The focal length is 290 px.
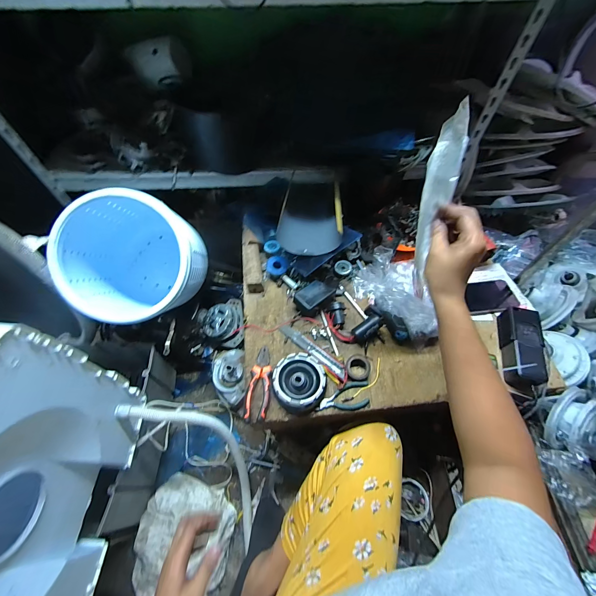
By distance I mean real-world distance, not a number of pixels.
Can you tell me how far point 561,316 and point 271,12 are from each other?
102.7cm

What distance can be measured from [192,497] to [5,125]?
999 mm

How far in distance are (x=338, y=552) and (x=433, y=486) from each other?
381 millimetres

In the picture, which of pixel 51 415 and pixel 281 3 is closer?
pixel 51 415

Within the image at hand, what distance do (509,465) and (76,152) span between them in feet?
3.767

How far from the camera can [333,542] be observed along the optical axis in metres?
0.478

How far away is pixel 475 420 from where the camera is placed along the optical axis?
1.187 feet

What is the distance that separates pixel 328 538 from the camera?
483 mm

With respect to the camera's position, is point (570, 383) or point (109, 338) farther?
point (109, 338)

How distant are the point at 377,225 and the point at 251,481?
29.77 inches

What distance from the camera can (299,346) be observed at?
623mm

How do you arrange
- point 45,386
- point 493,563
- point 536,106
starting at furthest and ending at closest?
point 536,106, point 45,386, point 493,563

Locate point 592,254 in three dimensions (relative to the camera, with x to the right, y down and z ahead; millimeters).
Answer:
(818, -121, 798)

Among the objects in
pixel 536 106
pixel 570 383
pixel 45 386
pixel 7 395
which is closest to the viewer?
pixel 7 395

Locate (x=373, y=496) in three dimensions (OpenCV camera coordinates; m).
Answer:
(0.132, 0.349, 0.505)

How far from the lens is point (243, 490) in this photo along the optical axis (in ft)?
2.364

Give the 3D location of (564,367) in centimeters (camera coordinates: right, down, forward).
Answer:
(61.0, 16.0, 65.9)

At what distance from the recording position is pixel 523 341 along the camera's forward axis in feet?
1.899

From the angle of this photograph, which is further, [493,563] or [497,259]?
[497,259]

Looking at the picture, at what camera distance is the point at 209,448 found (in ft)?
2.710

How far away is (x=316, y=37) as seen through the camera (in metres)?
0.749

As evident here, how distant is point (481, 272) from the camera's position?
2.459 feet

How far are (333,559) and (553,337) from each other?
0.694m
